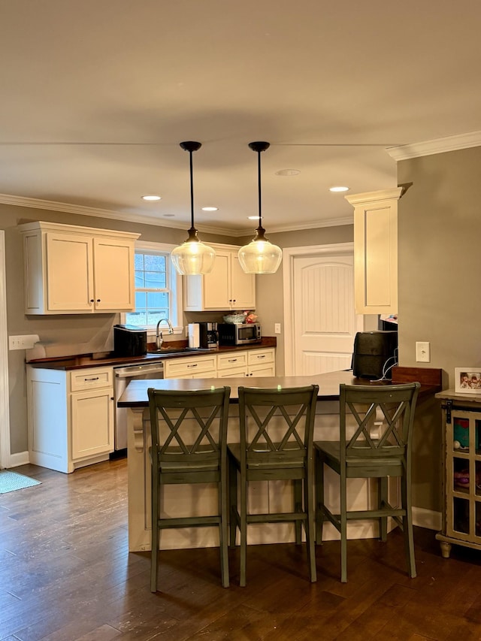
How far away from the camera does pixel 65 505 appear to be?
382 cm

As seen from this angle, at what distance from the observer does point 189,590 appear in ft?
8.64

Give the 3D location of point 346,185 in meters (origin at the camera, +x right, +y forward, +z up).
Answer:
(0.88, 4.43, 1.12)

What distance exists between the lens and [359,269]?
3.61m

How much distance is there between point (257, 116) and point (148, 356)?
10.1 feet

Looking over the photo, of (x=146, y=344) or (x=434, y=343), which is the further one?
(x=146, y=344)

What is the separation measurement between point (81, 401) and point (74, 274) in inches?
45.4

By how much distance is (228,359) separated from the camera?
241 inches

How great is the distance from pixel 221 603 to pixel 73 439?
96.9 inches

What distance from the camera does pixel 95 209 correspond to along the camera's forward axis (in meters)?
5.30

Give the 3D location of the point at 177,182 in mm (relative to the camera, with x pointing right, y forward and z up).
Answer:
(-496, 4211, 1093)

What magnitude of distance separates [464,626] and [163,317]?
15.0 ft

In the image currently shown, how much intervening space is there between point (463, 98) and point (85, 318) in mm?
3910

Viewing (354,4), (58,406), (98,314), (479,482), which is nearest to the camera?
(354,4)

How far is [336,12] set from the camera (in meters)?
1.80

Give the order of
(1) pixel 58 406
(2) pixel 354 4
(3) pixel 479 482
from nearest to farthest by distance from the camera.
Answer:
(2) pixel 354 4
(3) pixel 479 482
(1) pixel 58 406

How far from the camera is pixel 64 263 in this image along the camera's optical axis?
4754 mm

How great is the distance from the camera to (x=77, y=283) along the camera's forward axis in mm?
4875

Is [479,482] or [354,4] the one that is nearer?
[354,4]

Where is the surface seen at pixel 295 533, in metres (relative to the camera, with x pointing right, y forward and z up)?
(0.33, 3.19, -1.28)

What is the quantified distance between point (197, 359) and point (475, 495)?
337cm

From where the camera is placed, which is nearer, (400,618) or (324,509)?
(400,618)

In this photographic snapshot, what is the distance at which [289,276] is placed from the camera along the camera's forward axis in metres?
6.69
